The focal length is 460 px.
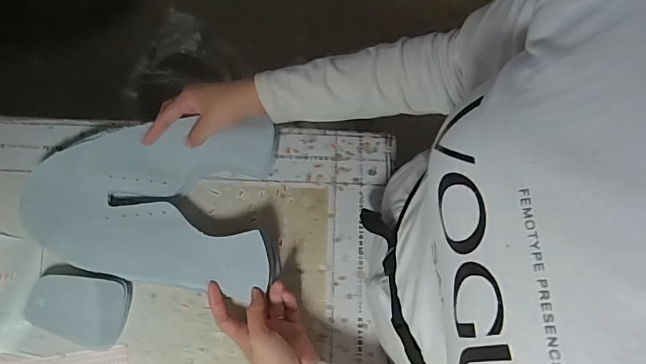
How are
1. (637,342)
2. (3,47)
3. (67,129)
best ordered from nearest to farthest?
(637,342), (67,129), (3,47)

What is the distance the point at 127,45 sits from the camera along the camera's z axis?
1.751m

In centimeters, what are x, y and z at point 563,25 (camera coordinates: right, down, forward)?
(11.9, -7.8, 23.5)

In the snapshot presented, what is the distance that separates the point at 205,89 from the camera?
0.481 m

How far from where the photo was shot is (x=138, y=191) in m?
0.515

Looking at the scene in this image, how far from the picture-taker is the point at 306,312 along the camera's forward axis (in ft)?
1.680

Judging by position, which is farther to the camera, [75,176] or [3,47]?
[3,47]

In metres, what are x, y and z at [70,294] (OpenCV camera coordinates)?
(-0.273, 0.122, 0.487)

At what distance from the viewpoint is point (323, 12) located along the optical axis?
152.4 centimetres

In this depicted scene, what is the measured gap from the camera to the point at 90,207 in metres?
0.504

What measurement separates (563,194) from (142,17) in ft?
5.852

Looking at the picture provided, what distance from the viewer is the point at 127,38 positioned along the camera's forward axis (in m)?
1.729

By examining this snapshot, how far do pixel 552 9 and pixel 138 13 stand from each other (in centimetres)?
171.7

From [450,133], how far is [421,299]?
0.135 metres

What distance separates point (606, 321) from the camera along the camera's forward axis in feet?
0.635

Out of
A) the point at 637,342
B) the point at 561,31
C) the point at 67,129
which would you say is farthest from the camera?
the point at 67,129

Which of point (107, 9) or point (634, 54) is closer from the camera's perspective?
point (634, 54)

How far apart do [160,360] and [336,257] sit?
8.73 inches

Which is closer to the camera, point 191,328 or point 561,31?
point 561,31

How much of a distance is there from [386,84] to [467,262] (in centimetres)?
24.2

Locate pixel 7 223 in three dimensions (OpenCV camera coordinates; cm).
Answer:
(-37.0, 4.9, 52.0)

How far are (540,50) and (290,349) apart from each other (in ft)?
1.080

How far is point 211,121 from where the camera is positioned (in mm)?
489
